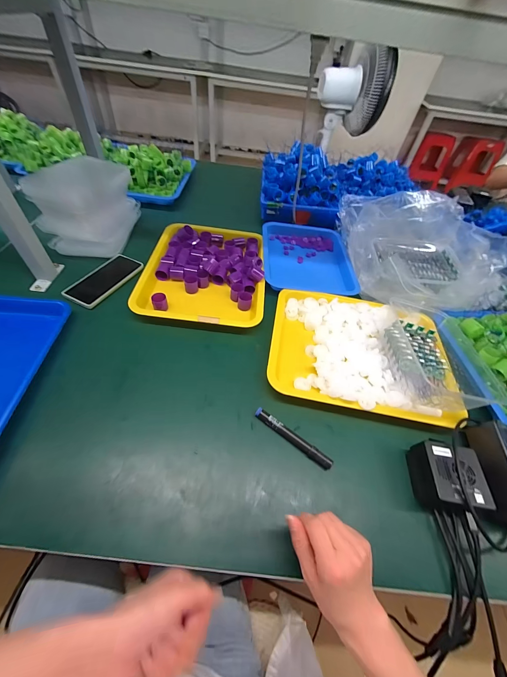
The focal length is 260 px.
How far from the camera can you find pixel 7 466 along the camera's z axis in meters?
0.332

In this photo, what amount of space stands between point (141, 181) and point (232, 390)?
27.58 inches

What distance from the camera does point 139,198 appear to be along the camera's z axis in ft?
2.322

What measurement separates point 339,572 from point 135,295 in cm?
50.8

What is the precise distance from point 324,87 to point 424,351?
1.119m

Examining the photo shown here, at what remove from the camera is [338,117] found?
1098 millimetres

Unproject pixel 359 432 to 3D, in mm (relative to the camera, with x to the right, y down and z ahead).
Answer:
(166, 147, 415)

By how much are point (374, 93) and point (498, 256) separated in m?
0.797

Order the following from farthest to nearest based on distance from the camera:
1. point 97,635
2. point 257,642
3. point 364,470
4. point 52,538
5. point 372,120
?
point 372,120
point 257,642
point 364,470
point 52,538
point 97,635

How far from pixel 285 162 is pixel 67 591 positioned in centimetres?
105.6

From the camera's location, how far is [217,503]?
13.46 inches

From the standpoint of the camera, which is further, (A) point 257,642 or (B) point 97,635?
(A) point 257,642

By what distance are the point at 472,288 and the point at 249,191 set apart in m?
0.717

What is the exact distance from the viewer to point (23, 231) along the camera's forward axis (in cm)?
45.8

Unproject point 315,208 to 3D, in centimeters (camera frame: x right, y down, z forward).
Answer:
(17.2, -35.9, 73.5)

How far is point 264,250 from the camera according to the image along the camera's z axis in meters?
0.652

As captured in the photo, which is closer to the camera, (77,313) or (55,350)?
(55,350)

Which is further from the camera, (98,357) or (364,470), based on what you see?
(98,357)

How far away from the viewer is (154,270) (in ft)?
1.862

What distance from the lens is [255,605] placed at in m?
0.476

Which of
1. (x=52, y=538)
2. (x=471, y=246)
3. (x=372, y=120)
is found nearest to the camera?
(x=52, y=538)

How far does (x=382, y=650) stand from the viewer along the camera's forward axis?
0.247 metres

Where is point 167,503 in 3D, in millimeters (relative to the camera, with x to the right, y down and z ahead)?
(-112, 214, 337)
